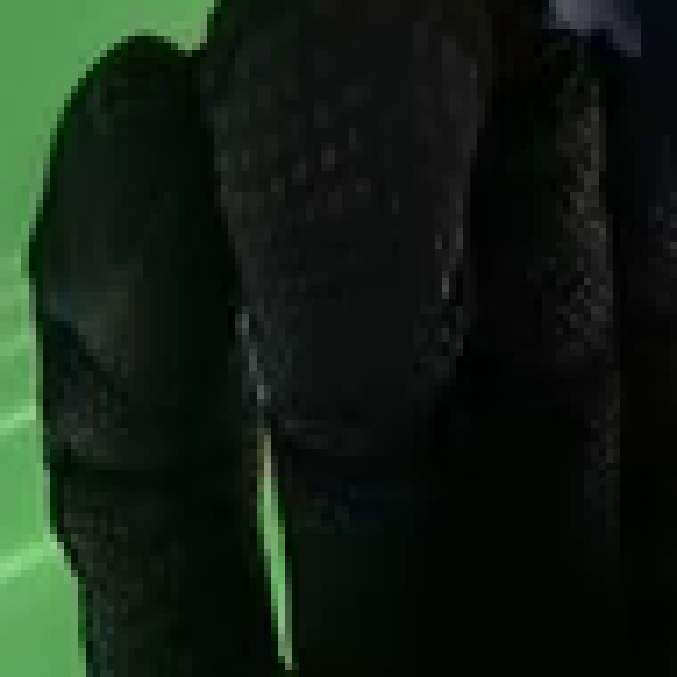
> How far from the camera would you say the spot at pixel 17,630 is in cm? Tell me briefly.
Around 127 centimeters.
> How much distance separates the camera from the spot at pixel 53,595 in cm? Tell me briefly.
Around 128 centimeters.
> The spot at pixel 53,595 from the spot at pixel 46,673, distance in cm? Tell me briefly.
Straight line: 7 centimeters.
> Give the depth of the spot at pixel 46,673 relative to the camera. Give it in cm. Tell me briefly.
Somewhere near 130 centimeters.
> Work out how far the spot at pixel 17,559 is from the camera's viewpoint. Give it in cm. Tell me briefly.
Approximately 125 centimeters.
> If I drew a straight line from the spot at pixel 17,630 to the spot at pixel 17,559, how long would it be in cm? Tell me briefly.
Best guess: 6 centimeters.
